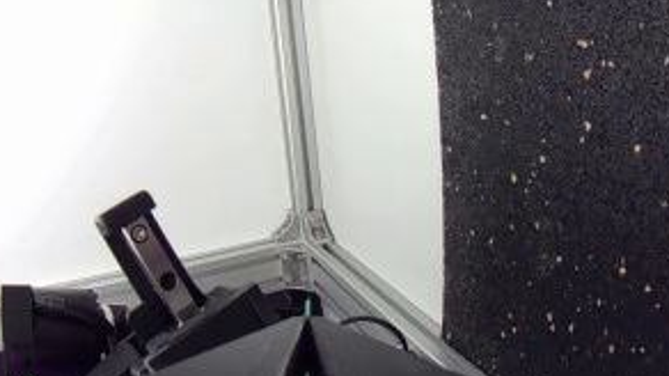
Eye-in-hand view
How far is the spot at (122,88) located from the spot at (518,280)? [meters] 0.584
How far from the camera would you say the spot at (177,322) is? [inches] 6.8
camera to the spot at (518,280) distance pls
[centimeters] 38.2
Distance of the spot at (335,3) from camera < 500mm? no
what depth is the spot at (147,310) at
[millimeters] 176
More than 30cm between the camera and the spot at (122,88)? yes
